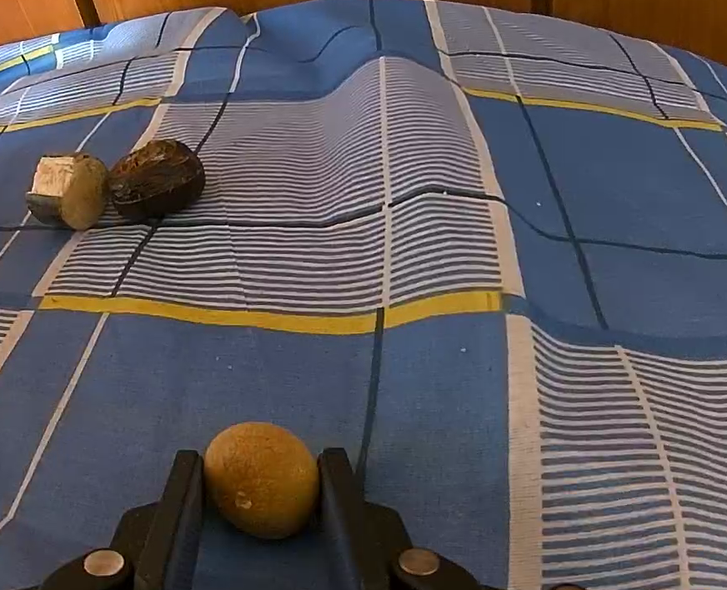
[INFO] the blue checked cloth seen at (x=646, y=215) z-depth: 19.0cm
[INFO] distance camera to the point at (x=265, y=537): 10.3cm
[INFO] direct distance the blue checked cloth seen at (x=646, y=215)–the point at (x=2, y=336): 25.8cm
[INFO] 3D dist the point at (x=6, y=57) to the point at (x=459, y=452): 51.5cm
